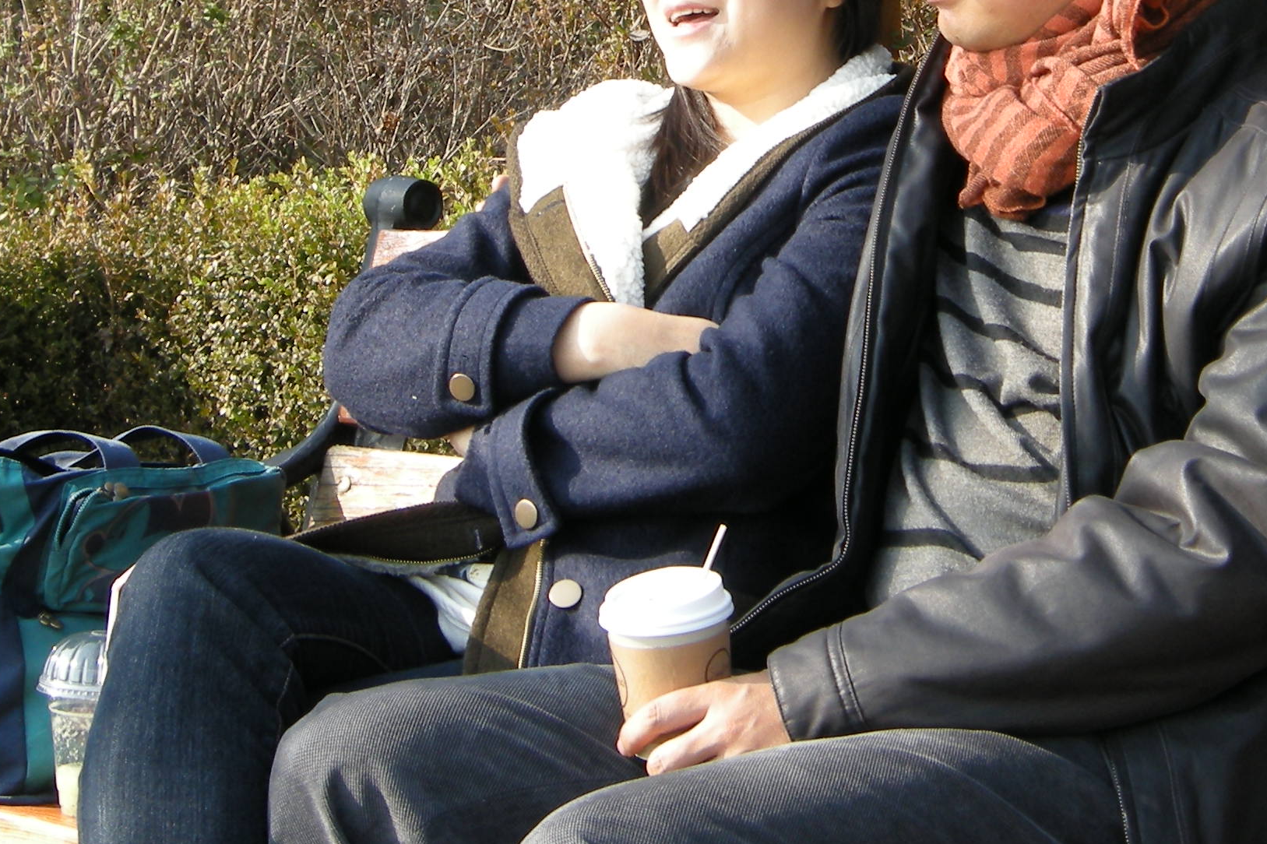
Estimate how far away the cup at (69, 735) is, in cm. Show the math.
Edge pixels: (98, 629), (63, 814)
True size ≈ 15.8 cm
Size in the image = √((98 − 63)² + (814 − 629)²) = 188 px
Focal length ≈ 3150 px
Depth = focal length × true size ÷ size in the image = 3150 × 15.8 ÷ 188 = 264.7 cm
